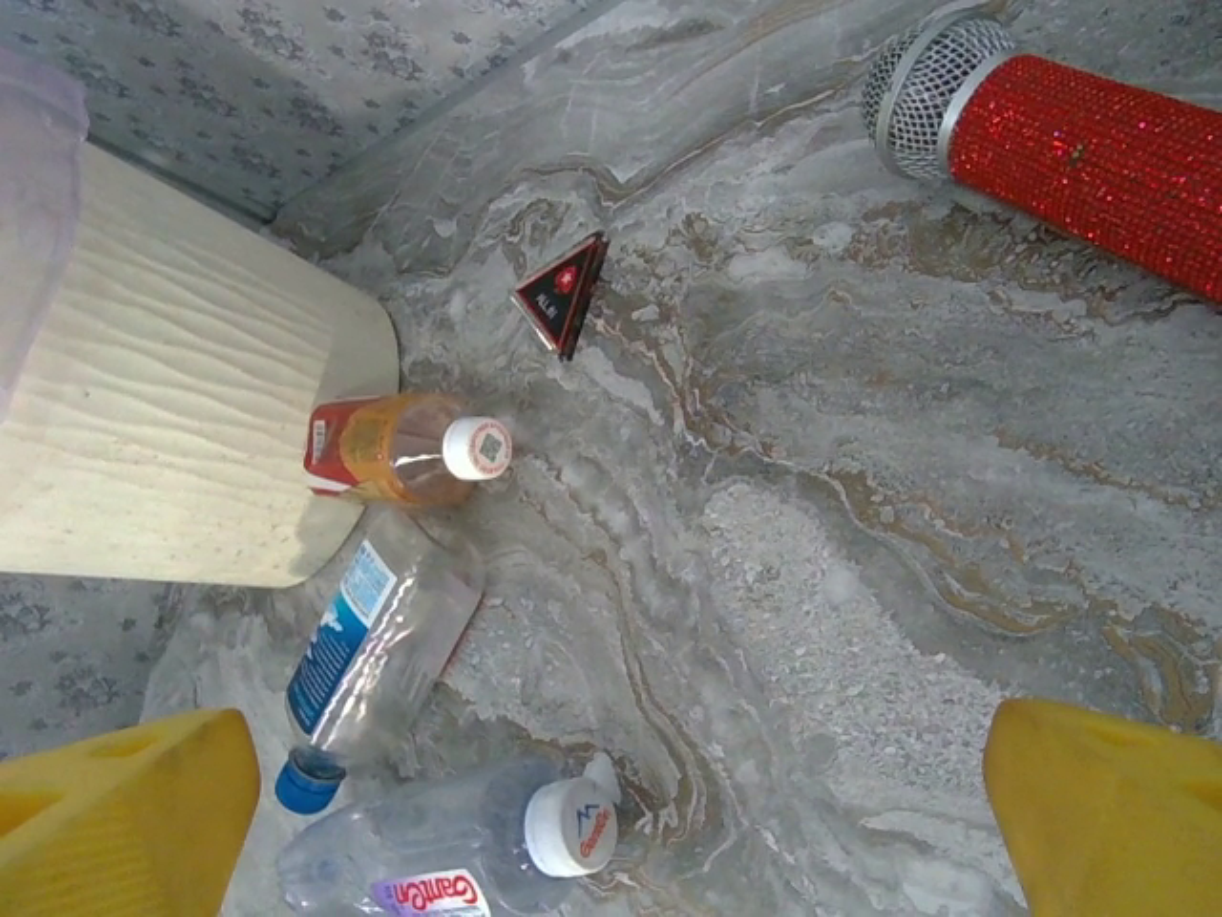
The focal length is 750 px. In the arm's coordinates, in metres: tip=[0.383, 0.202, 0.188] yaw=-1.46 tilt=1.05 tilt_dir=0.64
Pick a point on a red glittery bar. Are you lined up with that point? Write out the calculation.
Red glittery bar: pixel (1089, 125)
Where the gripper would land if it went straight down: (1011, 755)
Error right in the picture ~ 0.066 m
Error up in the picture ~ 0.155 m
Picture right, in the arm's axes = (cos(yaw), sin(yaw)) = (cos(-1.46), sin(-1.46)) = (0.111, -0.994)
Picture up, in the arm's axes = (-sin(yaw), cos(yaw)) = (0.994, 0.111)
Move = error right * picture right + error up * picture up = 0.066 * (0.111, -0.994) + 0.155 * (0.994, 0.111) = (0.161, -0.048) m
Goal = tip + move = (0.383, 0.202) + (0.161, -0.048) = (0.544, 0.154) m
Length of the move = sqrt(0.161**2 + (-0.048)**2) = 0.168 m
Lined up (within 0.02 m)? 0.168 >= 0.02, so no
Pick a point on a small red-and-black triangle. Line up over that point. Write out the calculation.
Small red-and-black triangle: pixel (564, 293)
Where the gripper would land if it went straight down: (1011, 755)
Error right in the picture ~ -0.160 m
Error up in the picture ~ 0.224 m
Picture right, in the arm's axes = (cos(yaw), sin(yaw)) = (cos(-1.46), sin(-1.46)) = (0.111, -0.994)
Picture up, in the arm's axes = (-sin(yaw), cos(yaw)) = (0.994, 0.111)
Move = error right * picture right + error up * picture up = -0.160 * (0.111, -0.994) + 0.224 * (0.994, 0.111) = (0.205, 0.184) m
Goal = tip + move = (0.383, 0.202) + (0.205, 0.184) = (0.588, 0.386) m
Length of the move = sqrt(0.205**2 + 0.184**2) = 0.275 m
Lined up before the move (within 0.02 m)? 0.275 >= 0.02, so no
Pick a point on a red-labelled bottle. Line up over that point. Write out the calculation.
Red-labelled bottle: pixel (392, 449)
Where the gripper would land if it went straight down: (1011, 755)
Error right in the picture ~ -0.233 m
Error up in the picture ~ 0.145 m
Picture right, in the arm's axes = (cos(yaw), sin(yaw)) = (cos(-1.46), sin(-1.46)) = (0.111, -0.994)
Picture up, in the arm's axes = (-sin(yaw), cos(yaw)) = (0.994, 0.111)
Move = error right * picture right + error up * picture up = -0.233 * (0.111, -0.994) + 0.145 * (0.994, 0.111) = (0.118, 0.248) m
Goal = tip + move = (0.383, 0.202) + (0.118, 0.248) = (0.501, 0.450) m
Length of the move = sqrt(0.118**2 + 0.248**2) = 0.275 m
Lined up before the move (within 0.02 m)? 0.275 >= 0.02, so no
